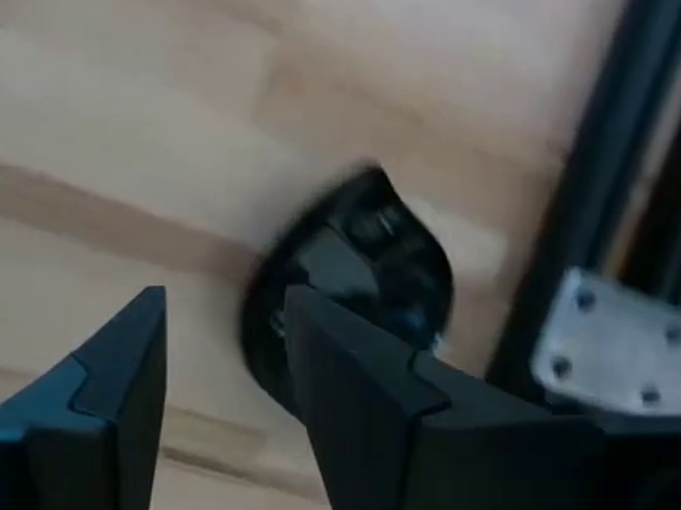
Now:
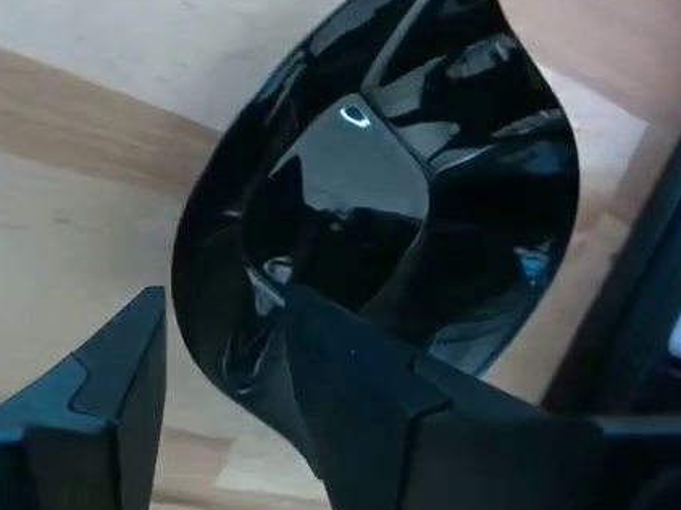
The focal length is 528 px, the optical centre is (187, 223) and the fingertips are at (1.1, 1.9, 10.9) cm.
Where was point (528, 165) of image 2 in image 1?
[422, 283]
